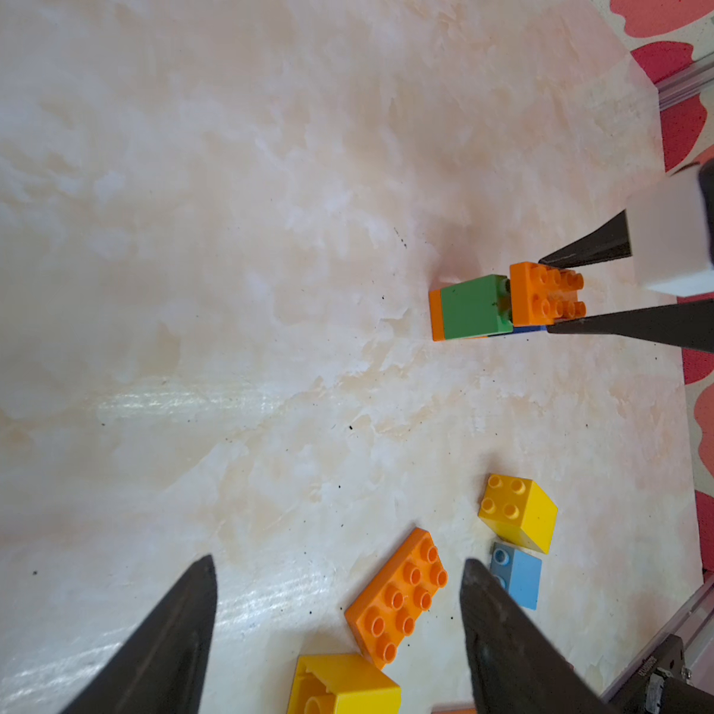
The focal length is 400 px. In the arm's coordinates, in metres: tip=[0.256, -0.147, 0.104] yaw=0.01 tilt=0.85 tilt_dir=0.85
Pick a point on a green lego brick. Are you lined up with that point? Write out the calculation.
Green lego brick: pixel (475, 301)
Spot straight below the gripper: (205, 501)
Error right in the image ≈ 0.144 m
Error up in the image ≈ 0.094 m
Image right, in the arm's axes = (cos(yaw), sin(yaw)) = (cos(0.01), sin(0.01)) = (1.000, 0.010)
Image up, in the arm's axes = (-sin(yaw), cos(yaw)) = (-0.010, 1.000)
Move = error right * image right + error up * image up = 0.144 * (1.000, 0.010) + 0.094 * (-0.010, 1.000) = (0.143, 0.095) m
Goal = tip + move = (0.256, -0.147) + (0.143, 0.095) = (0.399, -0.052) m
Length of the move = sqrt(0.143^2 + 0.095^2) = 0.172 m
Lined up (within 0.02 m)? 0.172 >= 0.02, so no
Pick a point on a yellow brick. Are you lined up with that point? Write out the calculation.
Yellow brick: pixel (519, 511)
Spot straight below the gripper: (205, 501)
Error right in the image ≈ 0.195 m
Error up in the image ≈ -0.029 m
Image right, in the arm's axes = (cos(yaw), sin(yaw)) = (cos(0.01), sin(0.01)) = (1.000, 0.010)
Image up, in the arm's axes = (-sin(yaw), cos(yaw)) = (-0.010, 1.000)
Move = error right * image right + error up * image up = 0.195 * (1.000, 0.010) + (-0.029) * (-0.010, 1.000) = (0.195, -0.027) m
Goal = tip + move = (0.256, -0.147) + (0.195, -0.027) = (0.451, -0.174) m
Length of the move = sqrt(0.195^2 + (-0.027)^2) = 0.197 m
Lined up (within 0.02 m)? 0.197 >= 0.02, so no
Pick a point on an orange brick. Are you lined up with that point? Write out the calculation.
Orange brick: pixel (395, 598)
Spot straight below the gripper: (205, 501)
Error right in the image ≈ 0.099 m
Error up in the image ≈ -0.059 m
Image right, in the arm's axes = (cos(yaw), sin(yaw)) = (cos(0.01), sin(0.01)) = (1.000, 0.010)
Image up, in the arm's axes = (-sin(yaw), cos(yaw)) = (-0.010, 1.000)
Move = error right * image right + error up * image up = 0.099 * (1.000, 0.010) + (-0.059) * (-0.010, 1.000) = (0.100, -0.058) m
Goal = tip + move = (0.256, -0.147) + (0.100, -0.058) = (0.356, -0.205) m
Length of the move = sqrt(0.100^2 + (-0.058)^2) = 0.116 m
Lined up (within 0.02 m)? 0.116 >= 0.02, so no
